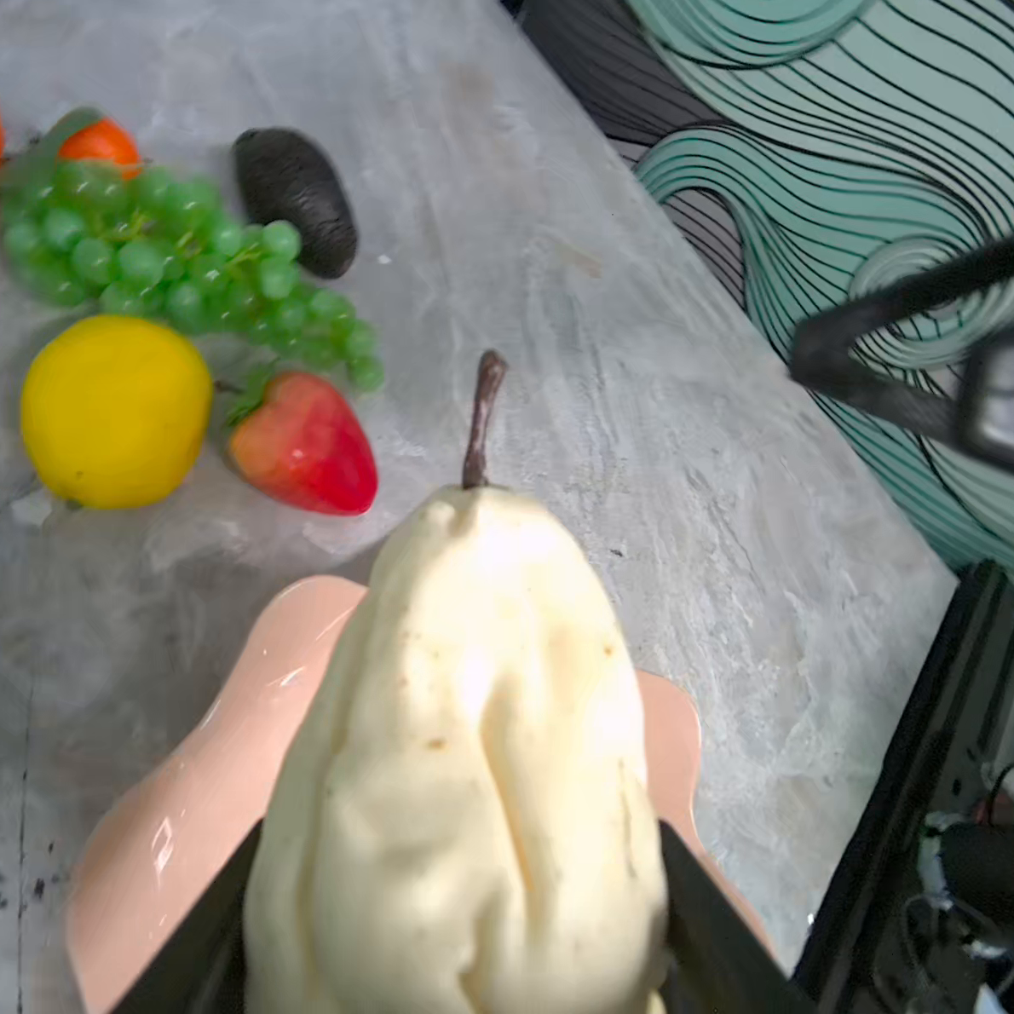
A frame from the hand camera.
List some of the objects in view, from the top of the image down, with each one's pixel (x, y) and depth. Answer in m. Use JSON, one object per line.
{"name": "small orange fruit", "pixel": [105, 139], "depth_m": 0.285}
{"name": "black avocado", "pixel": [282, 173], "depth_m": 0.309}
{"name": "yellow round fruit", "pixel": [116, 411], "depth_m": 0.223}
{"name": "red fruit", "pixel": [302, 446], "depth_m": 0.260}
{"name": "pink plate", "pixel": [148, 861], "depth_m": 0.178}

